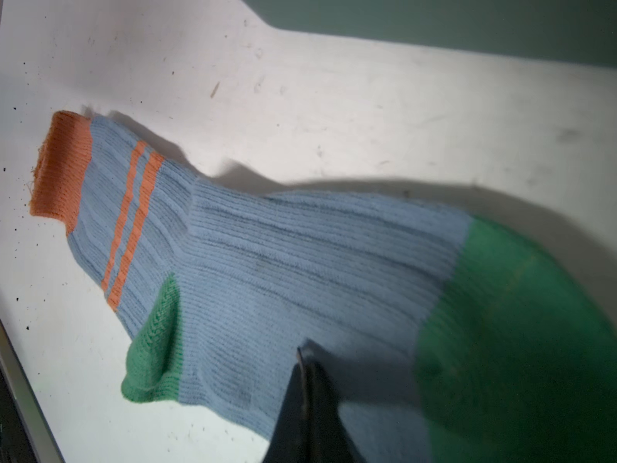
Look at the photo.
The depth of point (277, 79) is 10.7 cm.
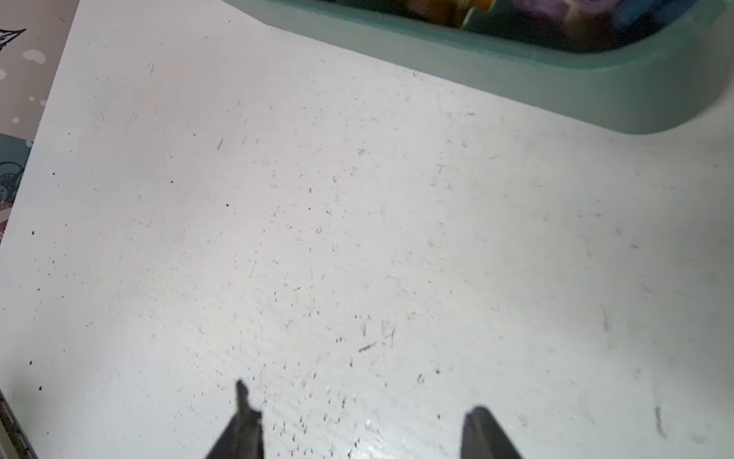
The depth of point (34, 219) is 54.9 cm.
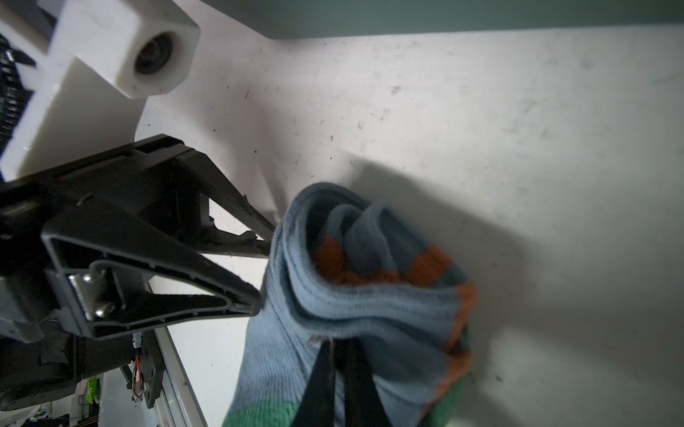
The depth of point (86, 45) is 7.8 cm.
